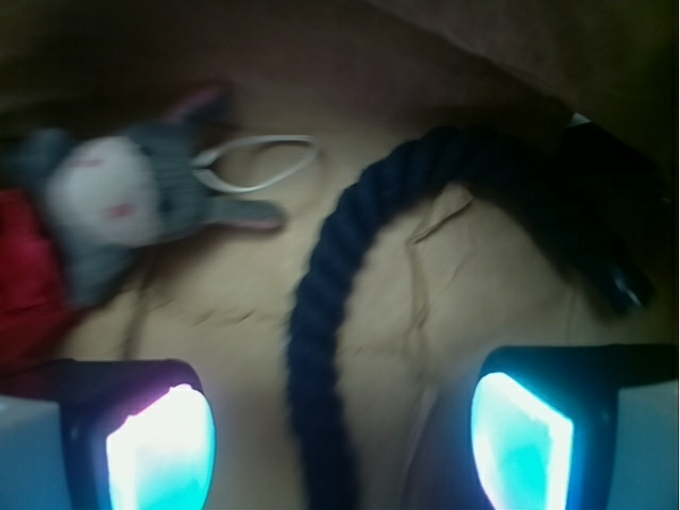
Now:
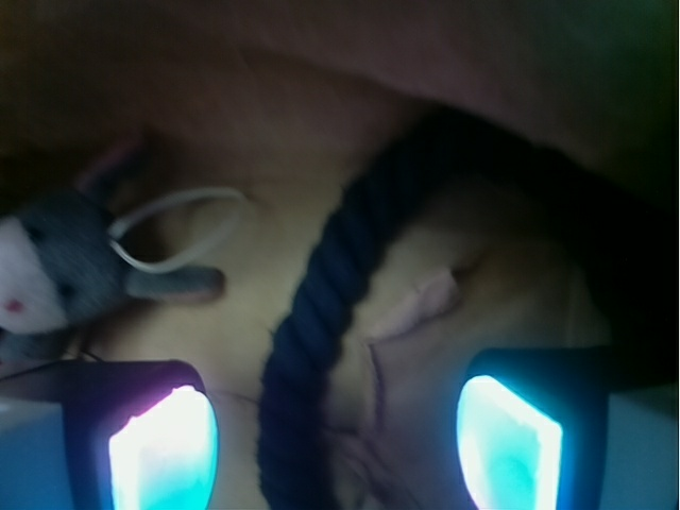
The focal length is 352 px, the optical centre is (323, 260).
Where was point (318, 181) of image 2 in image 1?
[372, 130]
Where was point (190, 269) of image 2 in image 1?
[260, 202]
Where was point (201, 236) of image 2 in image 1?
[266, 176]
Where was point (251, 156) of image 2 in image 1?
[316, 108]
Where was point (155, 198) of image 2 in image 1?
[223, 142]
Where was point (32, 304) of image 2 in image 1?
[137, 211]
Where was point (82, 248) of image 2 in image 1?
[180, 168]
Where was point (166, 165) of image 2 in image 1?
[236, 113]
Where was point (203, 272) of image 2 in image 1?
[272, 205]
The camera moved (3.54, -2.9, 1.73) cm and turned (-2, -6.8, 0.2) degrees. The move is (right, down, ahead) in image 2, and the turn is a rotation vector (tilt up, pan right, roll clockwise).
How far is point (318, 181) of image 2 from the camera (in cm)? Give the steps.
Same point in image 1: (372, 130)
Lens distortion: small
Without the rotation = (372, 130) rotated by (2, 6.8, -0.2) degrees = (416, 112)
Shift in x = 416 - 318 = 98 px
Pixels from centre = 416 - 323 = 93 px
Depth = (focal length × move right - pixels from centre × move ahead) / shift = (352 × 3.54 - 93 × 1.73) / 98 = (1246.08 - 160.89) / 98 = 1085.19 / 98 = 11.1 cm
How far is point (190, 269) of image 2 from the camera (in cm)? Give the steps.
Same point in image 1: (260, 202)
Lens distortion: small
Without the rotation = (260, 202) rotated by (2, 6.8, -0.2) degrees = (302, 190)
Shift in x = 302 - 190 = 112 px
Pixels from centre = 302 - 323 = -21 px
Depth = (focal length × move right - pixels from centre × move ahead) / shift = (352 × 3.54 - (-21) × 1.73) / 112 = (1246.08 - (-36.33)) / 112 = 1282.41 / 112 = 11.5 cm
